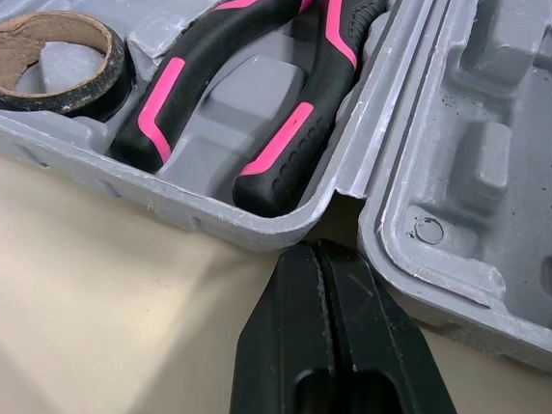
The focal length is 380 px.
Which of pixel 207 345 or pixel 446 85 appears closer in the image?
pixel 207 345

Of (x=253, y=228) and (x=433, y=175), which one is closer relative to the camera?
(x=253, y=228)

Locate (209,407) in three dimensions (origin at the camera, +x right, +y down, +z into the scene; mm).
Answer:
(-14, 44, 82)

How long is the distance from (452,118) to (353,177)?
0.164ft

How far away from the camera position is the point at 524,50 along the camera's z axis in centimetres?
11.7

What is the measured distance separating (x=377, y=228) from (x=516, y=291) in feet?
0.14

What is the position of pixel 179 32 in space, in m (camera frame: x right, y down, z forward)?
(-0.029, -0.053, 0.117)

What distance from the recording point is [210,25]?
0.373ft

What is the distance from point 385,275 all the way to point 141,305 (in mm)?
57

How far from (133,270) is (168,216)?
0.052 feet

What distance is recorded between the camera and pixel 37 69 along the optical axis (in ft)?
0.38

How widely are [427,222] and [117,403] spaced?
8.5 centimetres

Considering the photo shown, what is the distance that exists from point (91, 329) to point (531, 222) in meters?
0.11

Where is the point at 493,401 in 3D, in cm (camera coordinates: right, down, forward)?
(4.8, 4.3, 8.1)

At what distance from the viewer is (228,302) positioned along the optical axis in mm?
92

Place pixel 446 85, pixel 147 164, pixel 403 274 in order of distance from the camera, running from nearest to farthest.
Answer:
pixel 403 274
pixel 147 164
pixel 446 85

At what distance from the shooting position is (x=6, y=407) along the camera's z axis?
0.08 m

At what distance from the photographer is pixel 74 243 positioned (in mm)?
97

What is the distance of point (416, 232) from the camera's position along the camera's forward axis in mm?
97

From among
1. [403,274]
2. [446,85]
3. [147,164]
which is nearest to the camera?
[403,274]

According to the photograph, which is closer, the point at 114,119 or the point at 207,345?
the point at 207,345

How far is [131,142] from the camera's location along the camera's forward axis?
95 mm

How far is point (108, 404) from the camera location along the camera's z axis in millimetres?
81
